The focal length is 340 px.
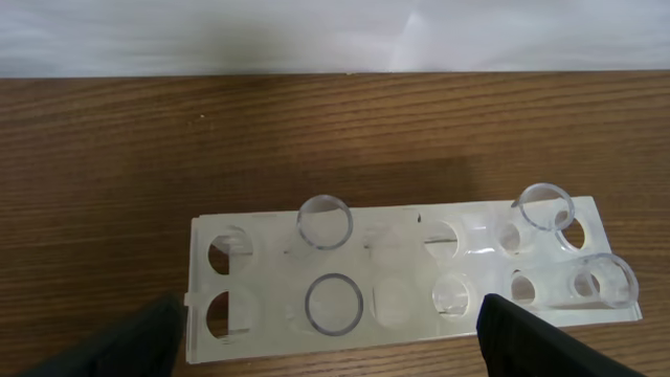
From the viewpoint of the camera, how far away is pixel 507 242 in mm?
149

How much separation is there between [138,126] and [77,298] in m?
0.121

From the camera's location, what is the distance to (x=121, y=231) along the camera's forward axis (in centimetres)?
22.0

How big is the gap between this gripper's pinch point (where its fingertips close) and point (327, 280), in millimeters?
42

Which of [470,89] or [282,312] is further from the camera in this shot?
[470,89]

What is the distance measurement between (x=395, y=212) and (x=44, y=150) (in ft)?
0.806

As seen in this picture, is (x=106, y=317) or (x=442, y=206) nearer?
(x=442, y=206)

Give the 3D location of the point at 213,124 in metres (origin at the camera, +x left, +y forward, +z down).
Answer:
(0.086, 0.253, -0.049)

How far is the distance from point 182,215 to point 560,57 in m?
0.327

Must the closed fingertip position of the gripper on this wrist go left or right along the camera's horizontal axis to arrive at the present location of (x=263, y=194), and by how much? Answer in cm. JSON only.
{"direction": "left", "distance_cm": 4.5}

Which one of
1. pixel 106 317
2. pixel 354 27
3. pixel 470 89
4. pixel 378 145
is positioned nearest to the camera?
pixel 106 317

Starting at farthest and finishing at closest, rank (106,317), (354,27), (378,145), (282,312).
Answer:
1. (378,145)
2. (354,27)
3. (106,317)
4. (282,312)

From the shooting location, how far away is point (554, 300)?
14.2cm

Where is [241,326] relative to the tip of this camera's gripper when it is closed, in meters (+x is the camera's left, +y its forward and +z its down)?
(0.033, 0.033, 0.016)

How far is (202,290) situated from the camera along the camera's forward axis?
132mm

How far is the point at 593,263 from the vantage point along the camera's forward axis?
148 millimetres

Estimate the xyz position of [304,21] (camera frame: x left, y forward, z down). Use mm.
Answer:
(16, 230, -114)

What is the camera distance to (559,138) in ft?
0.913

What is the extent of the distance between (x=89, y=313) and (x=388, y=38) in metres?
0.269

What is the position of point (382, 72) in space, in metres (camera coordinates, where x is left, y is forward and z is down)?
(-0.046, 0.283, -0.097)

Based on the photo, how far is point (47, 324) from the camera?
0.199 metres

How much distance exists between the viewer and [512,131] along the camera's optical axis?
10.89 inches

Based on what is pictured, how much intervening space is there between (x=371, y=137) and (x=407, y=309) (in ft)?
0.499

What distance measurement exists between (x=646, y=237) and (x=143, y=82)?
40.1 cm

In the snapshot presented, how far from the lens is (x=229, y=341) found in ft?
0.414

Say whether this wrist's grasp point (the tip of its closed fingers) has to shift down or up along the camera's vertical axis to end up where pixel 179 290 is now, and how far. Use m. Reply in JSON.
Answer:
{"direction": "down", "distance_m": 0.028}
